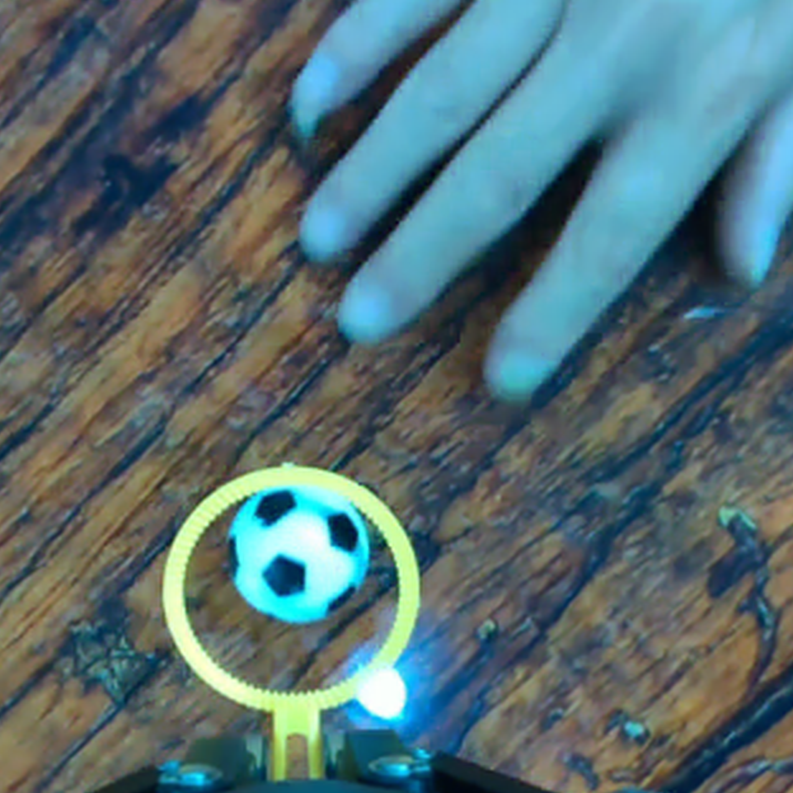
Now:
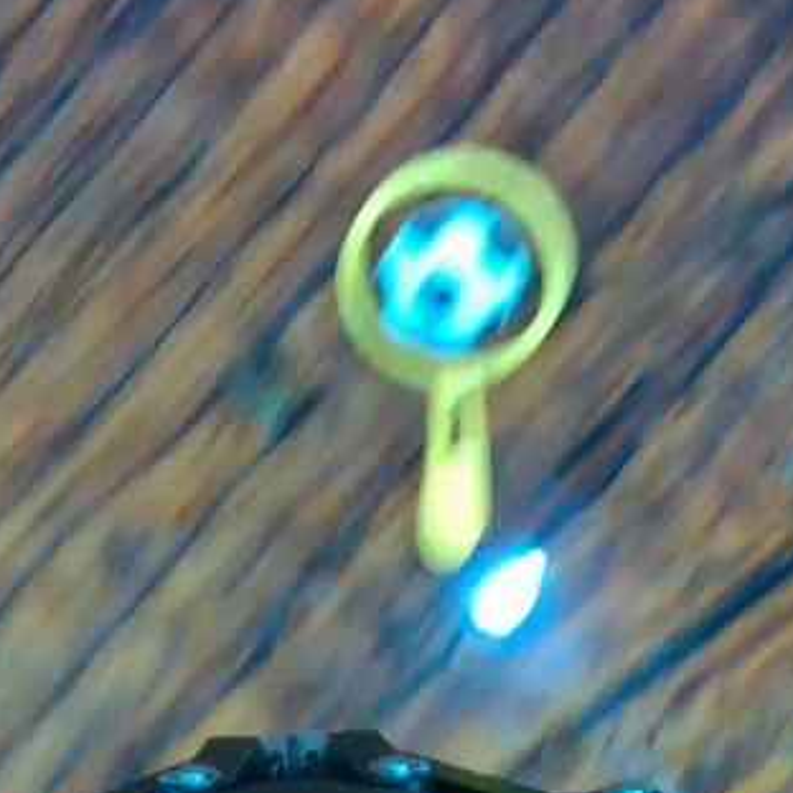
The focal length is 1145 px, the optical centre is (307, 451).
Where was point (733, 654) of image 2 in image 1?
out of view
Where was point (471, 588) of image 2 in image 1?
out of view
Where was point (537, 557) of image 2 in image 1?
out of view
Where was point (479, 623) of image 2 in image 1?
out of view
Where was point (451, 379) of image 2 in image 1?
out of view
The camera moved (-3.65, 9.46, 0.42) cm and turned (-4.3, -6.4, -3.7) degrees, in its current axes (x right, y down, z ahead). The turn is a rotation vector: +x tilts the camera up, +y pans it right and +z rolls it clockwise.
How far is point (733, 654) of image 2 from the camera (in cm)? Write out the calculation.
In image 1: out of view, so can't triangulate
Depth ≈ 32.5 cm
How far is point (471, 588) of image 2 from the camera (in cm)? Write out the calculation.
In image 1: out of view, so can't triangulate
Depth ≈ 32.4 cm
